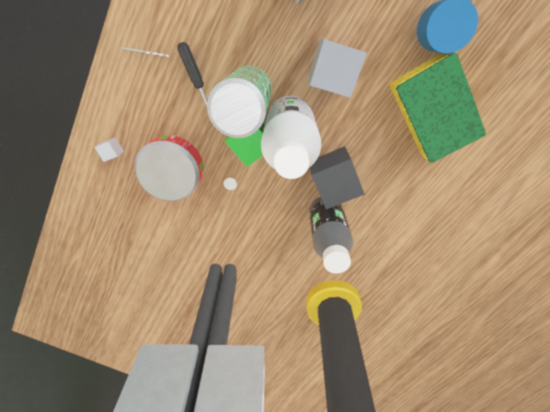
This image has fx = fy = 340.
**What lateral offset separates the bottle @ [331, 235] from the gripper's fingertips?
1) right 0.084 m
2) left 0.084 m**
1)

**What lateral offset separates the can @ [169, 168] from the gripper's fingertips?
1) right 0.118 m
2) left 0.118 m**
2)

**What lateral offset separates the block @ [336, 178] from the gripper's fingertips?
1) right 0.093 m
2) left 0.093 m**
1)

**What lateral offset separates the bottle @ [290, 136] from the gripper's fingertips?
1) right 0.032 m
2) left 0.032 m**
1)

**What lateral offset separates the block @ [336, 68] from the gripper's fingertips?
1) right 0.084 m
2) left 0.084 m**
1)

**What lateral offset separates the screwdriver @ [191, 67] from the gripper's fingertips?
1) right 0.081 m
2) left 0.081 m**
2)

